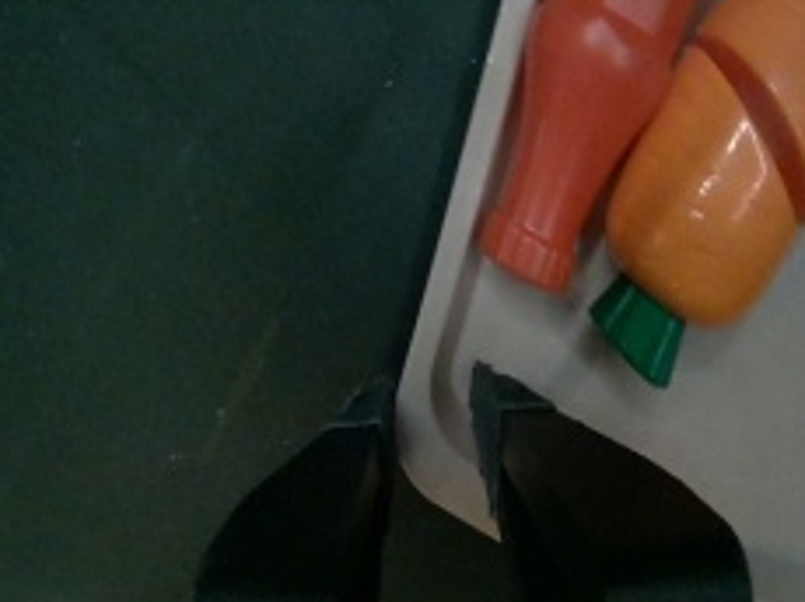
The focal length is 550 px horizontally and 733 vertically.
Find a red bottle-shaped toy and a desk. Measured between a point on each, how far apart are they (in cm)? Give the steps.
Red bottle-shaped toy: at (603, 68), depth ≈ 10.9 cm
Desk: at (166, 208), depth ≈ 13.9 cm
Gap in the image plane ≈ 10.2 cm
Depth gap = 13.9 − 10.9 = 3.0 cm
Straight-line distance = √(gap in the image plane² + depth gap²) = √(10.2² + 3.0²) = 10.6 cm
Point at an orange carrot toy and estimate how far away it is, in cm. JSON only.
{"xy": [743, 138], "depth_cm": 10.6}
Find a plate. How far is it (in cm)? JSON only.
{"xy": [761, 453], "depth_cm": 14.4}
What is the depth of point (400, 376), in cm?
14.5
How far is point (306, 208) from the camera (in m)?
0.138
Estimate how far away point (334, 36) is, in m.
0.130
